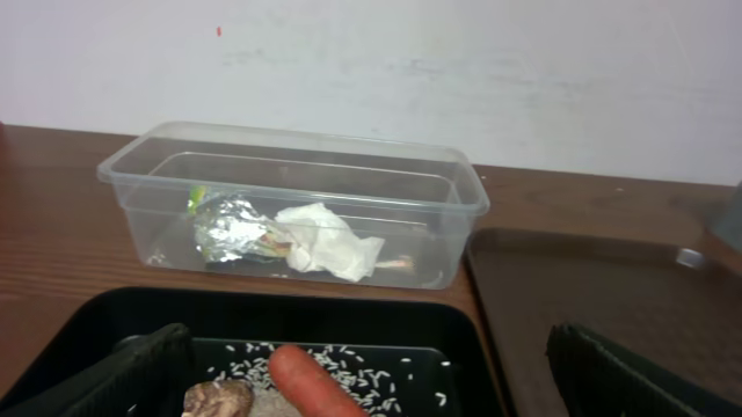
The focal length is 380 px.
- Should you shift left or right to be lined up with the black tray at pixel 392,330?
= right
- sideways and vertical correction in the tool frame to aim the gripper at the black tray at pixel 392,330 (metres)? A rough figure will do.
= right 0.01, then down 0.14
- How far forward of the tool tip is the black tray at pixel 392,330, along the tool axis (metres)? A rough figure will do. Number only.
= 0.15
